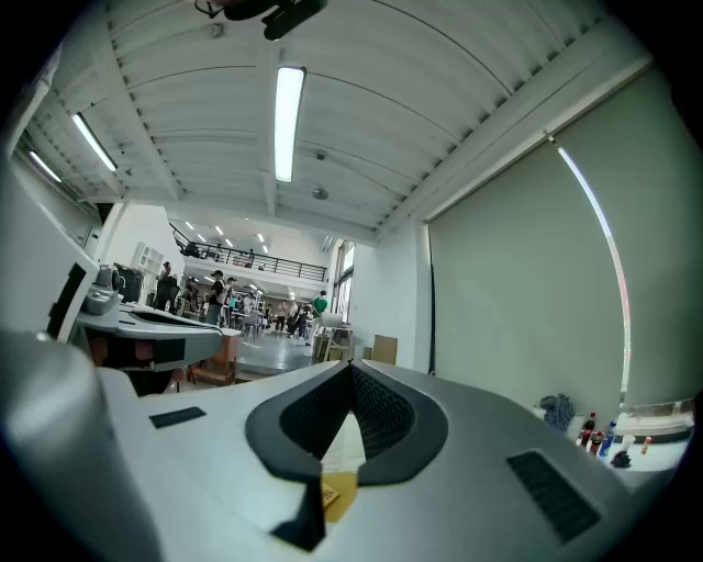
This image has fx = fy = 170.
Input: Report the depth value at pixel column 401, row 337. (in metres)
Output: Depth: 1.942 metres.
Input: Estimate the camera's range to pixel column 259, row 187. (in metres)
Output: Approximately 2.130 metres.
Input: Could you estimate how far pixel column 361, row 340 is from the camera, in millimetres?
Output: The camera is 3051 millimetres from pixel column 361, row 340.
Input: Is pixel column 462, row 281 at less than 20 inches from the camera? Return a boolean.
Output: false
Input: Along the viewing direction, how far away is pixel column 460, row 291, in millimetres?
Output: Approximately 1509 millimetres.
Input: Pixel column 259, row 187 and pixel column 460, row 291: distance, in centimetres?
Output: Roughly 298.2 centimetres.
